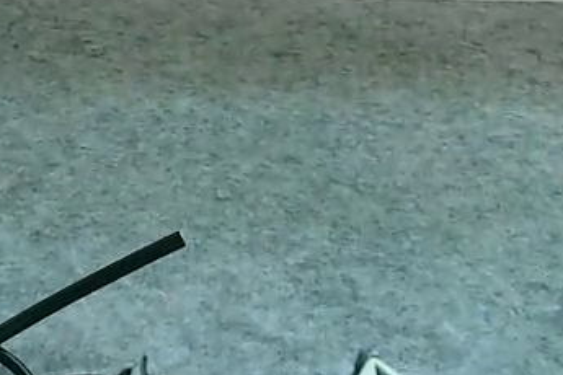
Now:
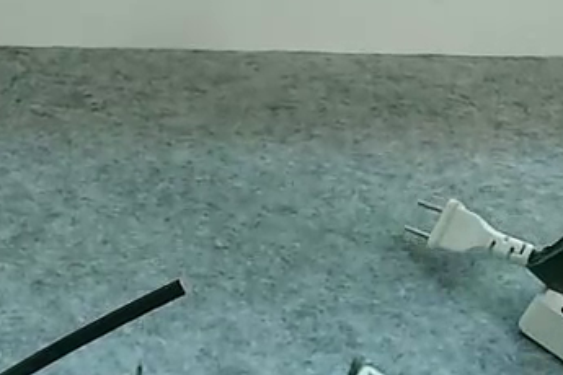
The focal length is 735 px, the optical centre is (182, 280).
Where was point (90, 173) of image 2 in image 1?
[89, 122]
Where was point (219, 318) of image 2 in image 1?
[220, 271]
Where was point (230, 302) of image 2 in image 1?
[232, 254]
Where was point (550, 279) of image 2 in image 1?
moved
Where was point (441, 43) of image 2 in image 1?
out of view
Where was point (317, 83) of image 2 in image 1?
[324, 29]
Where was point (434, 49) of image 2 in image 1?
out of view
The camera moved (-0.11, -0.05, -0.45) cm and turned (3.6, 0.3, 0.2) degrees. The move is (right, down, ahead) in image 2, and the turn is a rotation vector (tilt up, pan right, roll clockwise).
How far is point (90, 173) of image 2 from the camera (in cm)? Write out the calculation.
In image 1: (89, 122)
Lens distortion: small
With the camera's turn undone = (89, 122) rotated by (-3.6, -0.3, -0.2) degrees = (86, 170)
Parallax in x = 86 - 90 = -4 px, too small to triangulate
Depth by eye: about 34.7 cm
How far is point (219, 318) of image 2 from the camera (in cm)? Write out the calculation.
In image 1: (220, 271)
Lens distortion: small
With the camera's turn undone = (220, 271) rotated by (-3.6, -0.3, -0.2) degrees = (216, 317)
Parallax in x = 216 - 219 = -3 px, too small to triangulate
Depth by eye: about 28.5 cm
